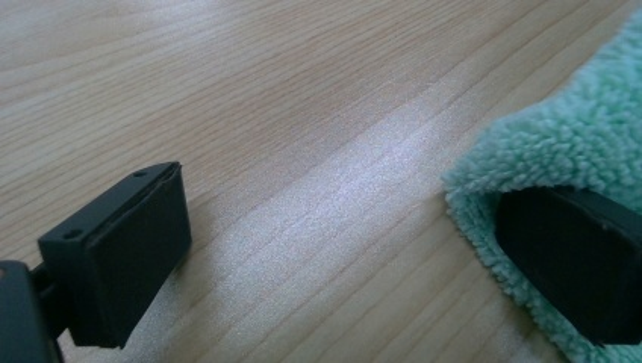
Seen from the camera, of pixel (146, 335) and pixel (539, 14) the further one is pixel (539, 14).
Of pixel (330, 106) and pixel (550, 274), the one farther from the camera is pixel (330, 106).
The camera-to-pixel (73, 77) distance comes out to 12.0 centimetres.
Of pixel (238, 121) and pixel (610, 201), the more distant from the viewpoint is pixel (238, 121).
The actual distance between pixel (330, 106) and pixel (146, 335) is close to 8.9 centimetres.
